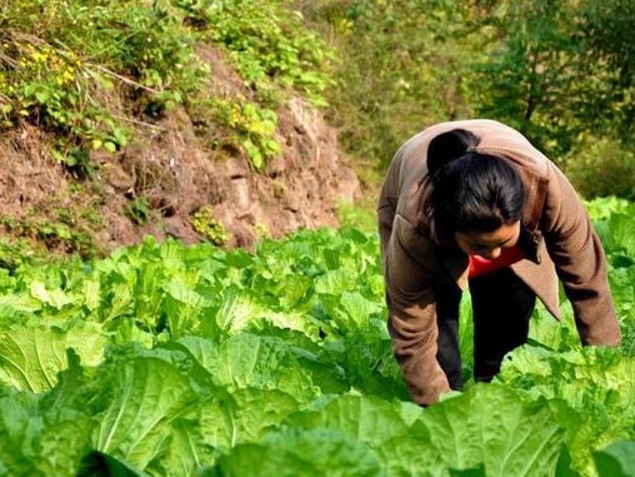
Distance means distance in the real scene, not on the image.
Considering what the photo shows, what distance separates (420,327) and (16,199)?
23.7 ft

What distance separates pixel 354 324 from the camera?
16.3 ft

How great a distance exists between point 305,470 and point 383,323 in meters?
3.11

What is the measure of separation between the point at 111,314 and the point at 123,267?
52.2 inches

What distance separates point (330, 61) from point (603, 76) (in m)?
11.1

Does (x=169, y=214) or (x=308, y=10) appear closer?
(x=169, y=214)

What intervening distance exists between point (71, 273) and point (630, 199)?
2400 centimetres

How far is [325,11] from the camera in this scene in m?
20.7

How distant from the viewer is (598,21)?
25.1m

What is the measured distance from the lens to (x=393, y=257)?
335 centimetres

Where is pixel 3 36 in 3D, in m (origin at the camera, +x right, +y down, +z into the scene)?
(-3.17, -2.03, 9.81)

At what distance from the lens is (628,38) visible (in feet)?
78.3

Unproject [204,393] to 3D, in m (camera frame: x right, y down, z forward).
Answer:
(-0.26, 0.36, 2.23)

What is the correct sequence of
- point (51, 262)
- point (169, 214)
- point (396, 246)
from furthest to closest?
point (169, 214) > point (51, 262) > point (396, 246)

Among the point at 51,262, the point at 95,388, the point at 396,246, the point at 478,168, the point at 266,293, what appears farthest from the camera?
the point at 51,262

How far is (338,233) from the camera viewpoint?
10296 millimetres

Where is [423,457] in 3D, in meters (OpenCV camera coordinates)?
(0.20, 0.41, 1.77)

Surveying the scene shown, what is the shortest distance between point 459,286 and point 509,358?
34 centimetres

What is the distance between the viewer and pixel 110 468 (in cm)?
189

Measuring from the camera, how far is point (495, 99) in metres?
28.1

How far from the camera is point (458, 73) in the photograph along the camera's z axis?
83.4ft

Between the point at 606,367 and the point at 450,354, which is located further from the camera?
the point at 450,354

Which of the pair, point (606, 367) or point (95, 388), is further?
point (606, 367)
